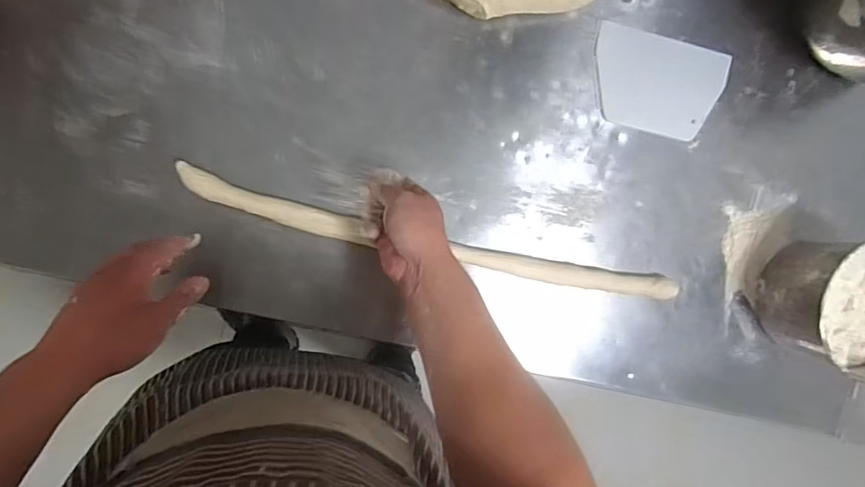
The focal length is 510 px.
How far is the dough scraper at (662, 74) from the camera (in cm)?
66.8
